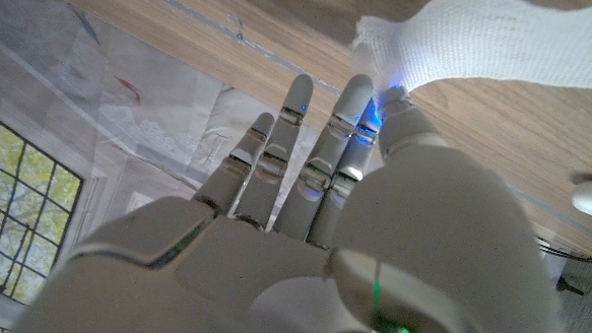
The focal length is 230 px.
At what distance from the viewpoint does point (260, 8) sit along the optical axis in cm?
15.9

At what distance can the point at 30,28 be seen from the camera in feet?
1.331

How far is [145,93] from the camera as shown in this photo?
0.439 m

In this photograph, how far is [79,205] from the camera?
1.436 ft

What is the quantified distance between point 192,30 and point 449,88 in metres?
0.258

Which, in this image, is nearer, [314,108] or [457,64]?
[457,64]

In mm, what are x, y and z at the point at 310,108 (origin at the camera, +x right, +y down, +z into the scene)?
(22, -82, 351)

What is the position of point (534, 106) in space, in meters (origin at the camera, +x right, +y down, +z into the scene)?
(0.133, -0.031, 0.128)

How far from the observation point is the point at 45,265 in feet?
1.443

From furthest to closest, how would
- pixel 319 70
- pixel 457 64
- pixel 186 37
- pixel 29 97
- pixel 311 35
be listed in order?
pixel 29 97, pixel 186 37, pixel 319 70, pixel 311 35, pixel 457 64

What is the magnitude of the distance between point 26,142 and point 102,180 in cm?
13.4

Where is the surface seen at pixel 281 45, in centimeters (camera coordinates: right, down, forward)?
(-1.2, -9.3, 19.5)

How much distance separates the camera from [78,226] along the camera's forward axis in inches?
17.33

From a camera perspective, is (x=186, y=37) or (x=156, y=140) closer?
(x=186, y=37)

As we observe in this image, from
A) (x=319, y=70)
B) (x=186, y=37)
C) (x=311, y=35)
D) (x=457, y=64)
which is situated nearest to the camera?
(x=457, y=64)

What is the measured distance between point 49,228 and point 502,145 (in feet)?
2.334

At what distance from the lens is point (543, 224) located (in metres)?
0.397

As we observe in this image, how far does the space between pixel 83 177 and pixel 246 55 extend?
417mm

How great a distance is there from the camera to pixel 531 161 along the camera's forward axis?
194 millimetres

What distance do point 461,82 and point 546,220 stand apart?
15.72 inches

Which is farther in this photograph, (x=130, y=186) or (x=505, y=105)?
(x=130, y=186)

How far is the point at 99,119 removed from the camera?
42.7cm

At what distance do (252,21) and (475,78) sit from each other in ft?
0.508
